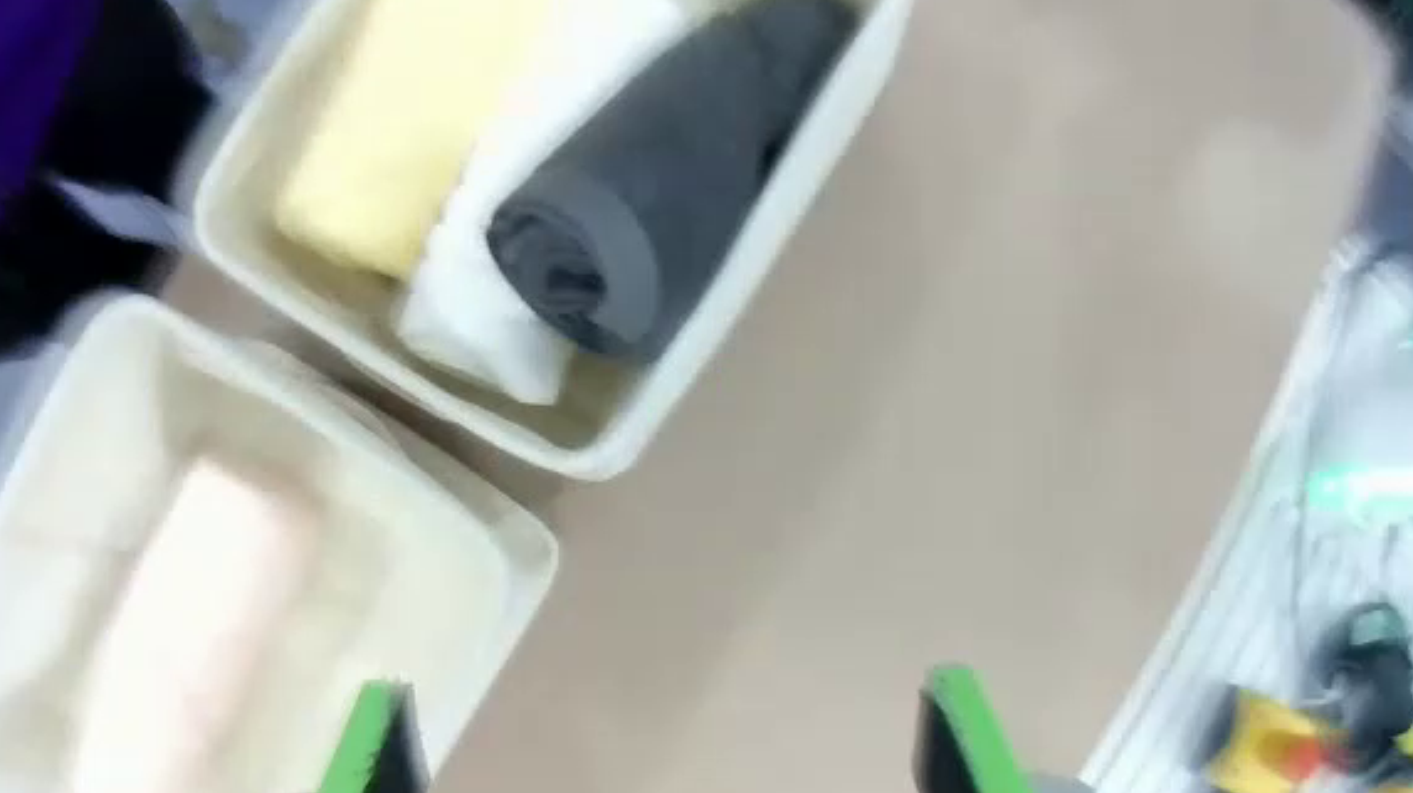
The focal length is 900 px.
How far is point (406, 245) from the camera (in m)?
0.39
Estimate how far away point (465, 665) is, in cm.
44.5
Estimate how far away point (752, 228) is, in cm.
34.4
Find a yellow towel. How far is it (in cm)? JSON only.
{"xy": [455, 13], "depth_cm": 38.9}
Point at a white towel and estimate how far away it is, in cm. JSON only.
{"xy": [468, 322], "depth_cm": 38.0}
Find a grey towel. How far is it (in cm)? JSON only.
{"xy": [616, 235], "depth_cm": 30.9}
